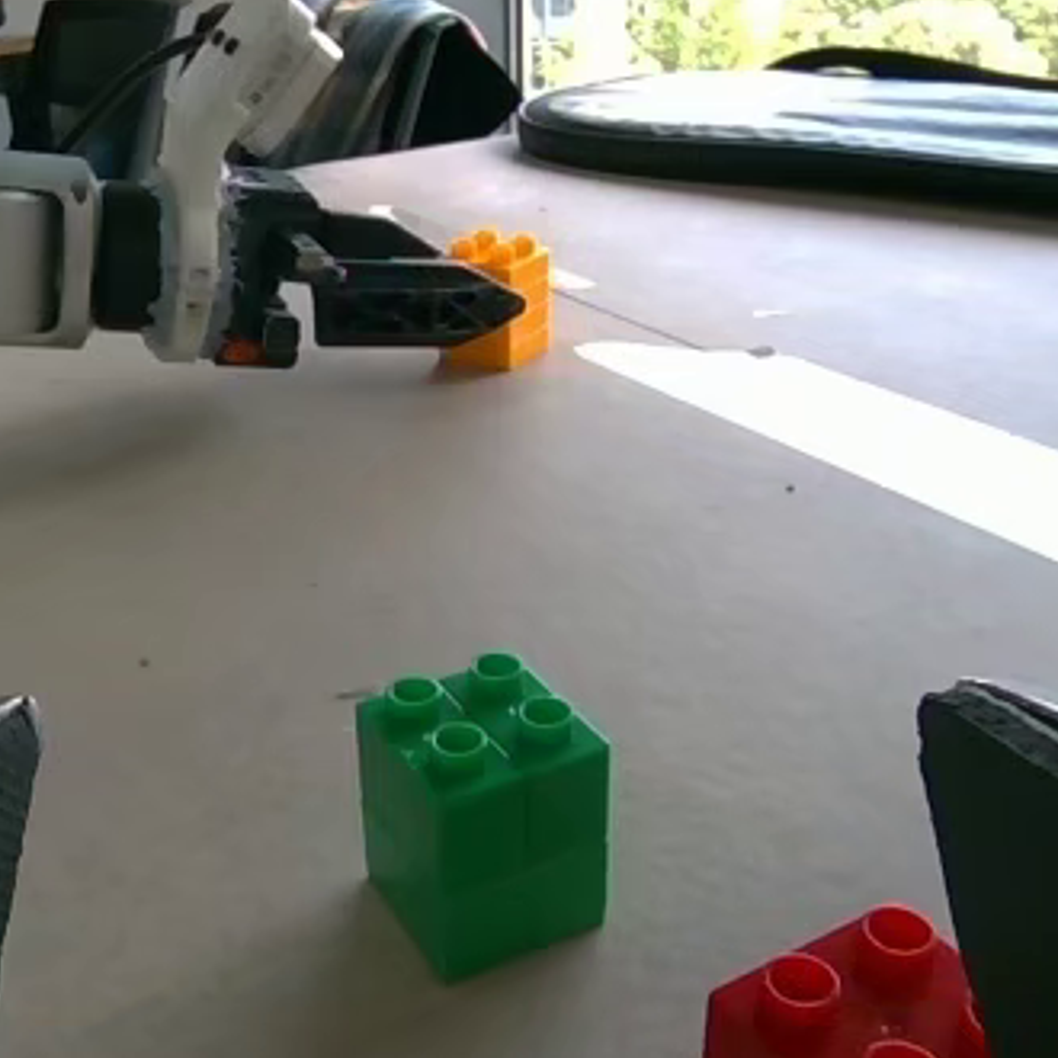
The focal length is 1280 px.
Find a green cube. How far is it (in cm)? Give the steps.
Pixel: (482, 812)
Edge pixels: (449, 674), (531, 950)
Size in the image = sqrt((531 - 449)^2 + (950 - 674)^2) = 288 px
Actual size ≈ 4.7 cm
Distance = focal length * actual size / size in the image = 1280 * 4.7 / 288 = 20.9 cm
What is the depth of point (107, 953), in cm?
21.3
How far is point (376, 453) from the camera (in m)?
0.389
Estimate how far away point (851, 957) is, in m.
0.152
